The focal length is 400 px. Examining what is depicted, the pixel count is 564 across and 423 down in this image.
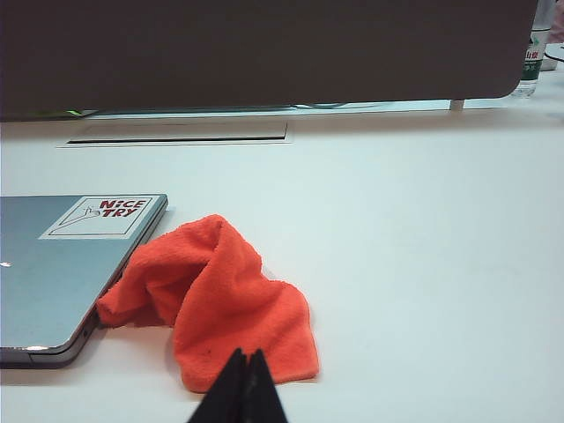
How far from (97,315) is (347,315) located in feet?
0.634

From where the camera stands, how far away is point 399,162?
555mm

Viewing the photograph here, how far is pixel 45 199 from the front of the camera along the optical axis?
0.459 meters

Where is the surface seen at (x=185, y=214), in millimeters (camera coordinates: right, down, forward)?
(-115, 5, 455)

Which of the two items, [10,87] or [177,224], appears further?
[10,87]

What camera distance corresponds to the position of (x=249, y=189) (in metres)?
0.502

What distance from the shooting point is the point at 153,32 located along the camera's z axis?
0.705 m

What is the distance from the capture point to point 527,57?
2.460ft

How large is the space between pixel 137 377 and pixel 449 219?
1.076 ft

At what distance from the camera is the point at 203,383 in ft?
0.834

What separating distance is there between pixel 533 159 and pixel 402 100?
0.889ft

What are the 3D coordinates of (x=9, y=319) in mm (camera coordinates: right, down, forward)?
(-203, 80, 293)

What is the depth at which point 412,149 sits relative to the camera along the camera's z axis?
59.4 cm

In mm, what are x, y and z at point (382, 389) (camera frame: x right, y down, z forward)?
(60, 113, 254)

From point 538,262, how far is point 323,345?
21.4 cm

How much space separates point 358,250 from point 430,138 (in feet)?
1.071

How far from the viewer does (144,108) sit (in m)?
0.789

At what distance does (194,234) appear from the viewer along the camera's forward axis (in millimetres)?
286

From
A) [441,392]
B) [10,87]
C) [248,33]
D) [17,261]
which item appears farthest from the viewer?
[10,87]

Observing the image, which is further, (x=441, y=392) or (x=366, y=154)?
(x=366, y=154)

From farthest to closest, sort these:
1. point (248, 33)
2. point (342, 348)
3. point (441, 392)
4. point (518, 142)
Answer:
point (248, 33) → point (518, 142) → point (342, 348) → point (441, 392)

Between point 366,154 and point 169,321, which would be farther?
point 366,154

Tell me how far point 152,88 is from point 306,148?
1.135 feet
